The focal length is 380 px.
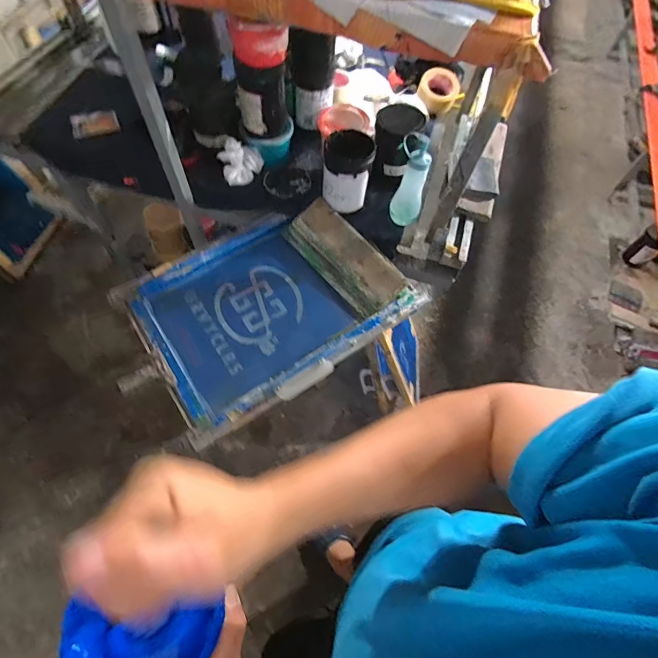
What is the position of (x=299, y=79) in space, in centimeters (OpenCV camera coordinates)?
(-7.5, -63.2, 97.6)

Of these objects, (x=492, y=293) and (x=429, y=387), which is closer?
(x=429, y=387)

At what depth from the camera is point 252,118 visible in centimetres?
88.6

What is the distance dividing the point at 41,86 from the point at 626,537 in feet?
5.278

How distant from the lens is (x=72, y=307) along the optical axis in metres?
1.725

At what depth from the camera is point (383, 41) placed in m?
0.566

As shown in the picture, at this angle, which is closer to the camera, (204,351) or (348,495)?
(348,495)

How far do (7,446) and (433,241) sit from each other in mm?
1725

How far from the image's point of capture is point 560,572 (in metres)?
0.213

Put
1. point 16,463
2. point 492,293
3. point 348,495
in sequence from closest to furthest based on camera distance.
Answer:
point 348,495 < point 16,463 < point 492,293

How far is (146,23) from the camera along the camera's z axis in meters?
1.189

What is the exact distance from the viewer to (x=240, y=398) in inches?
29.20

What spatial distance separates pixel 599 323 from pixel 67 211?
2298 millimetres

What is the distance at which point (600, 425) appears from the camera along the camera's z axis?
0.229 m

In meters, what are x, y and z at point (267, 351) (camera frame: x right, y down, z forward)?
(-0.132, 0.049, 0.811)

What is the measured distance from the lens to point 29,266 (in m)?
1.818

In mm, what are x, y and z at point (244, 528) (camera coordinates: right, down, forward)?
(-48, 113, 215)

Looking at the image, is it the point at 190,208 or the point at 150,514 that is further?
the point at 190,208

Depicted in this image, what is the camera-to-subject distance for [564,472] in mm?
237

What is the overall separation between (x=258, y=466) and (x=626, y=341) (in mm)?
1523

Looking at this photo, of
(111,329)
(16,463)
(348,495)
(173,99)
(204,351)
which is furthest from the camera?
(111,329)

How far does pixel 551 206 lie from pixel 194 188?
2.053 metres

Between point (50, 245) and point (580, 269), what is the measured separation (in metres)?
2.670
